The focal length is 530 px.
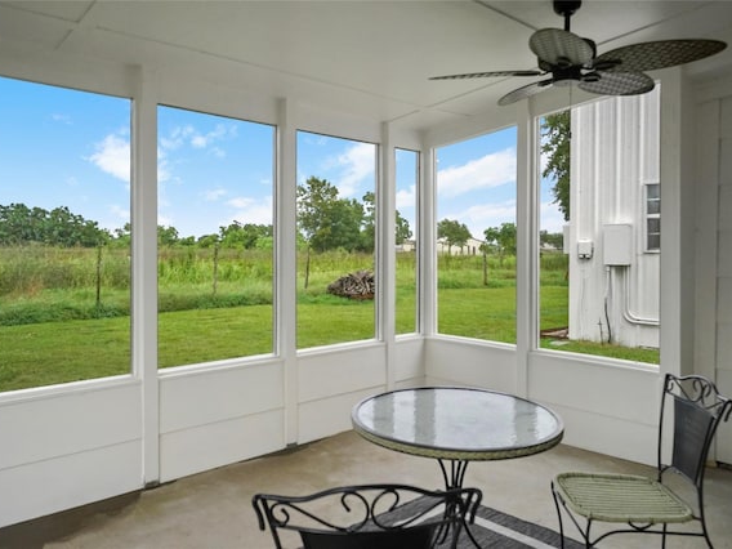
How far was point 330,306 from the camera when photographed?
4.55 metres

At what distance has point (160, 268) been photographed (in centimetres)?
354

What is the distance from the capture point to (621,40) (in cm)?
304

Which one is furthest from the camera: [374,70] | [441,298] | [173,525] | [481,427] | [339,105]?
[441,298]

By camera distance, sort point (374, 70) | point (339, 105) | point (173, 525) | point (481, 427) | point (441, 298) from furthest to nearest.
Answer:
point (441, 298)
point (339, 105)
point (374, 70)
point (173, 525)
point (481, 427)

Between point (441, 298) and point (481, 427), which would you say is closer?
point (481, 427)

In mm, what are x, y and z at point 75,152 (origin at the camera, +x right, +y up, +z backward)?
(-1806, 757, -3251)

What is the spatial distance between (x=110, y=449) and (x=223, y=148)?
2.16m

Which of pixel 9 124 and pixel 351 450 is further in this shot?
pixel 351 450

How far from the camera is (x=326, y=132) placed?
14.4ft

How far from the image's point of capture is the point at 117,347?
3.38 metres

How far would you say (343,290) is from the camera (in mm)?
4653

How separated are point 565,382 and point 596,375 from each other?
0.85 ft

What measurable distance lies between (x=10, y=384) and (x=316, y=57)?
2651 mm

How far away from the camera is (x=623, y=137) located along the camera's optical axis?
3.94 m

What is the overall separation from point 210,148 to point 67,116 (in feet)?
3.06

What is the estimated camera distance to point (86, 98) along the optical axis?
3249 mm

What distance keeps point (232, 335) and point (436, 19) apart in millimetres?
2525

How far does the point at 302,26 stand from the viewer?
9.33ft

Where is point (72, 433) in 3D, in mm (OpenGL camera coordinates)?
(-1720, -933, -3068)

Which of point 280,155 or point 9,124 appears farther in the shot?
point 280,155

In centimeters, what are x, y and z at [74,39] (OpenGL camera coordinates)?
(-163, 131, -291)

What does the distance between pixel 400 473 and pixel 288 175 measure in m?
2.30
